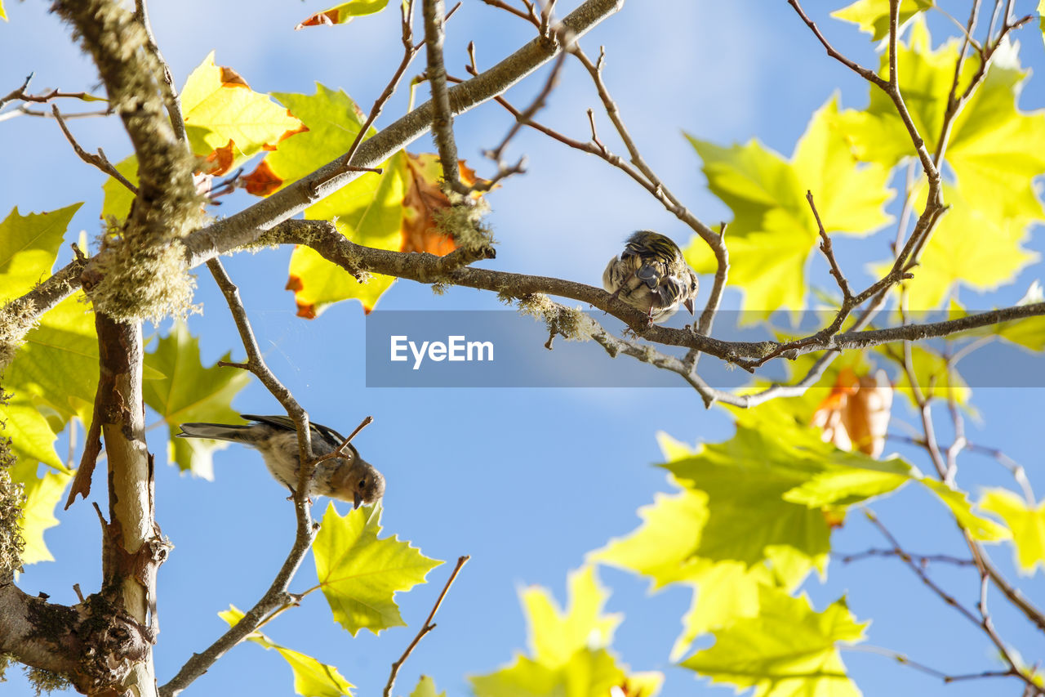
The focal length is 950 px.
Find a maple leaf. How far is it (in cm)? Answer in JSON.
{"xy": [786, 208], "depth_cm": 69.3}
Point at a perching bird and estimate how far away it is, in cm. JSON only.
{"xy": [286, 457], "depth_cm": 64.3}
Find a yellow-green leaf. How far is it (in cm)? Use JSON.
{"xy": [343, 206], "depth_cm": 64.8}
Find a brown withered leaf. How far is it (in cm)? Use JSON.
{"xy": [428, 204], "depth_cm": 66.5}
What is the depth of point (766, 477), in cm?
55.5
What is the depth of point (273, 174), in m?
0.63
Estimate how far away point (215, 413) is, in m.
0.64
